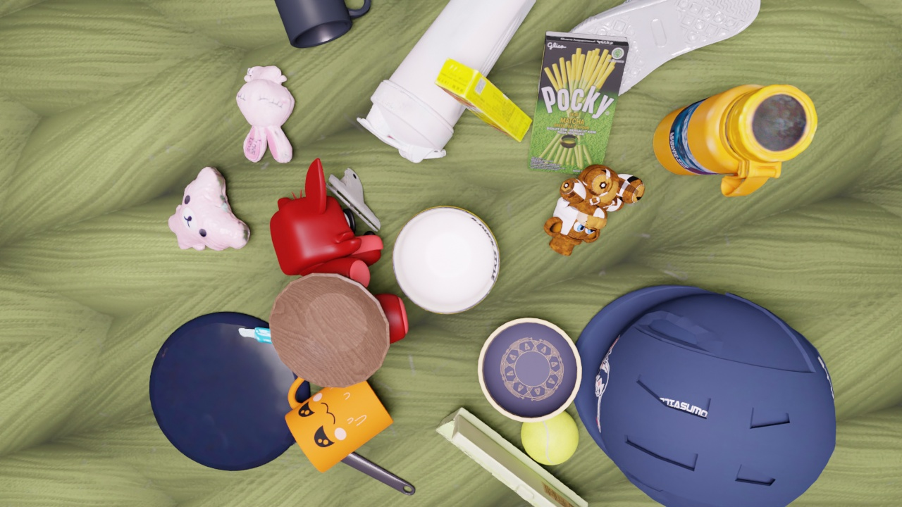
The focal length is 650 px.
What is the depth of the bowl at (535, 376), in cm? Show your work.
Opposite edges: (477, 369), (582, 369)
Actual size across the view ≈ 11.9 cm
Size in the image = 582 - 477 = 105 px
Depth = focal length · actual size / size in the image = 650 · 11.9 / 105 = 73.7 cm
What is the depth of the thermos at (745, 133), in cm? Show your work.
Opposite edges: (661, 165), (814, 106)
Actual size across the view ≈ 15.5 cm
Size in the image = √((814 - 661)² + (165 - 106)²) = 164 px
Depth = focal length · actual size / size in the image = 650 · 15.5 / 164 = 61.4 cm
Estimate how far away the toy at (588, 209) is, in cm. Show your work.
Opposite edges: (552, 249), (632, 175)
Actual size across the view ≈ 11.9 cm
Size in the image = √((632 - 552)² + (249 - 175)²) = 109 px
Depth = focal length · actual size / size in the image = 650 · 11.9 / 109 = 71.0 cm
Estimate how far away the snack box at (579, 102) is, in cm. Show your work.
Opposite edges: (588, 35), (567, 172)
Actual size across the view ≈ 14.7 cm
Size in the image = √((588 - 567)² + (172 - 35)²) = 139 px
Depth = focal length · actual size / size in the image = 650 · 14.7 / 139 = 68.7 cm
